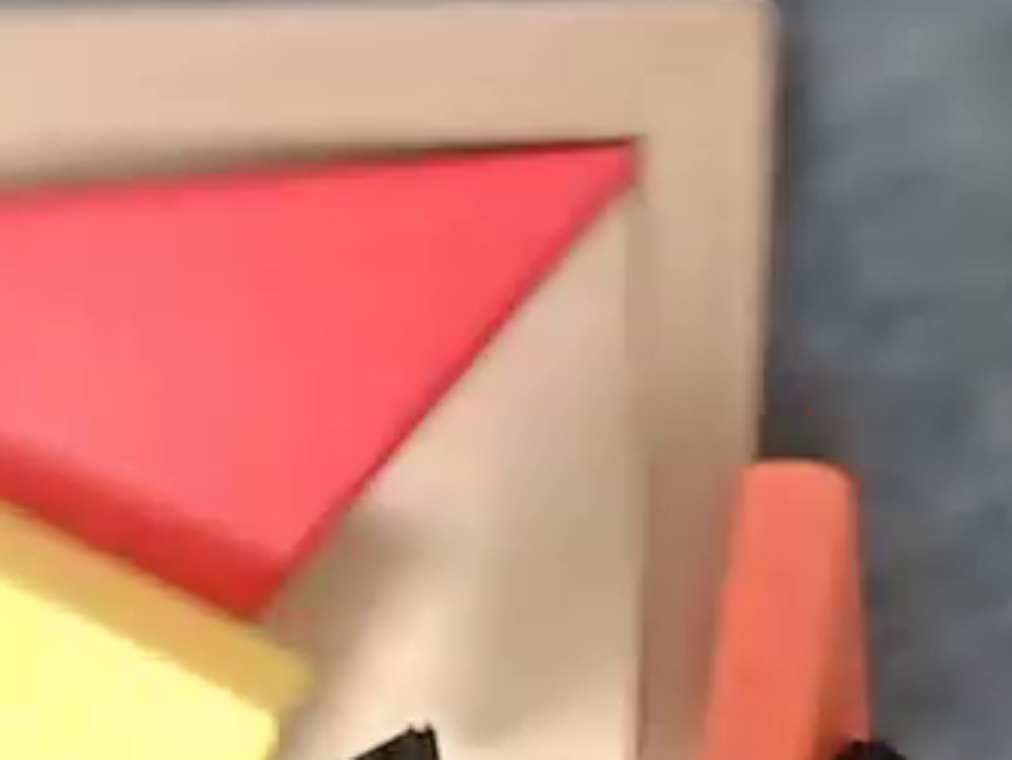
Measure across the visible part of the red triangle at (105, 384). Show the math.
Real span: about 3.2 cm
Edge pixels: (89, 186), (120, 551)
Span in pixels = sqrt((120 - 89)^2 + (551 - 186)^2) = 366 px
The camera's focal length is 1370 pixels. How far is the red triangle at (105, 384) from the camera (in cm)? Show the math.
Depth = focal length * real span / span in pixels = 1370 * 3.2 / 366 = 12.0 cm
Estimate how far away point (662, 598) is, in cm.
12.5
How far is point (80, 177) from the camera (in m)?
0.12
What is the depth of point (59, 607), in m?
0.12
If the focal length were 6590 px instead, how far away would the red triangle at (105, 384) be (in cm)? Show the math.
Depth = focal length * real span / span in pixels = 6590 * 3.2 / 366 = 57.6 cm
